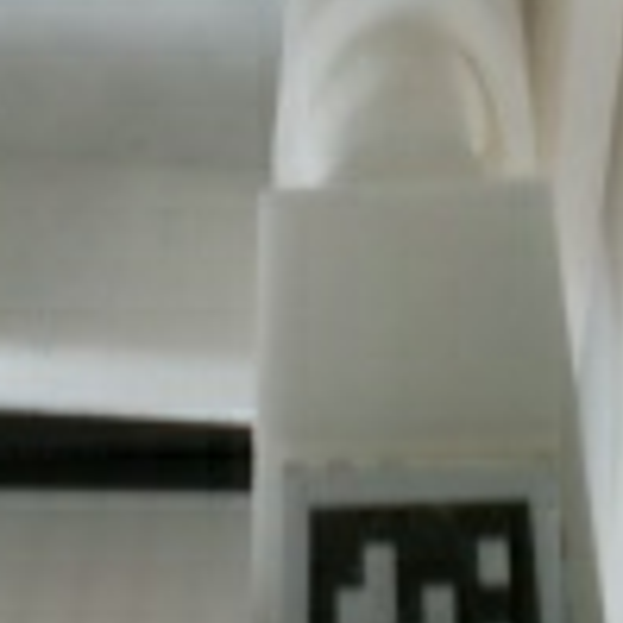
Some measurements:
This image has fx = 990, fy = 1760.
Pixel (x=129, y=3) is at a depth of 0.152 meters.
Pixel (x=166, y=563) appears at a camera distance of 0.184 meters.
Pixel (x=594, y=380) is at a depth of 0.148 meters.
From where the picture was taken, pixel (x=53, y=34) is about 0.154 meters away.
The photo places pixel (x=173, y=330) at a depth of 0.145 meters.
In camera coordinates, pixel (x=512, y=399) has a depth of 0.083 meters.
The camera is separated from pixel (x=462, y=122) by 0.097 meters.
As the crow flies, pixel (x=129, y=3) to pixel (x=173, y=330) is 0.029 meters.
